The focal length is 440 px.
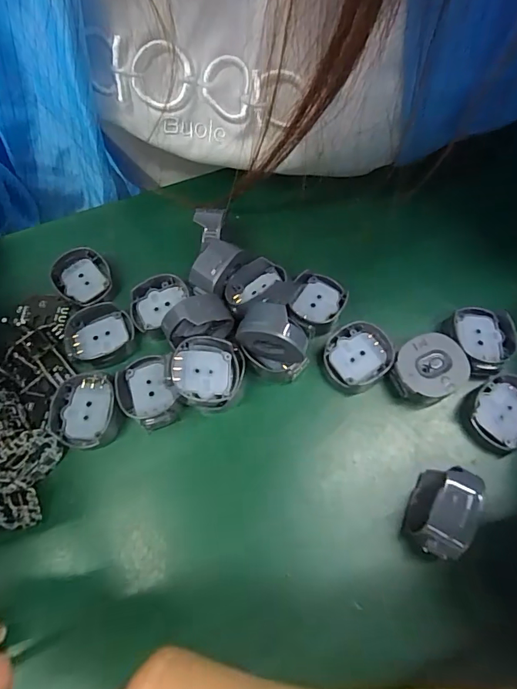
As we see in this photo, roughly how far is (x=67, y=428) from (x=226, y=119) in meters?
0.150

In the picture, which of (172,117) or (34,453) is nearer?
(34,453)

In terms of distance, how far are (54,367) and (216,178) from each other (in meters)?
0.122

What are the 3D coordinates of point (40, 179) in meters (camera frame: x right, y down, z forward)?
(-0.132, -0.101, 0.251)

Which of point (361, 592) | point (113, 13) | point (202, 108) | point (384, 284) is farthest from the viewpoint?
point (361, 592)

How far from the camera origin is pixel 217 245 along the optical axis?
186mm

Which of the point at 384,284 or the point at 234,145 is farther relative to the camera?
the point at 384,284

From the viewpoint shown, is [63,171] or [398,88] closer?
[398,88]

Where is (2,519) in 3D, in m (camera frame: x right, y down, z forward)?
(-0.094, 0.062, 0.170)

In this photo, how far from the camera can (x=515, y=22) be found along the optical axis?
0.382 feet

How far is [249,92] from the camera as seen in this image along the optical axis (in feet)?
0.553

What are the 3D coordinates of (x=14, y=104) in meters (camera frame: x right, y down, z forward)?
(-0.119, -0.117, 0.198)

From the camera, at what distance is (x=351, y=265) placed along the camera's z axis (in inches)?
9.01

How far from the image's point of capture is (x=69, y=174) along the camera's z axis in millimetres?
242

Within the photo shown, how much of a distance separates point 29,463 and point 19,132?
0.166 m

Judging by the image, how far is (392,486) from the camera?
30.6 cm

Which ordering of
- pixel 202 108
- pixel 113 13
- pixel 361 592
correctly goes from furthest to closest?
pixel 361 592, pixel 202 108, pixel 113 13

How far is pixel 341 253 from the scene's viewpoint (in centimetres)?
23.2

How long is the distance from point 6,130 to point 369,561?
0.325 m

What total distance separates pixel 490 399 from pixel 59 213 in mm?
270

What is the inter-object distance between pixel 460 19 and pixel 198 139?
0.120 metres

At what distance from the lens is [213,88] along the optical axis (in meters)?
0.181

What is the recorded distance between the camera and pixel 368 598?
287mm
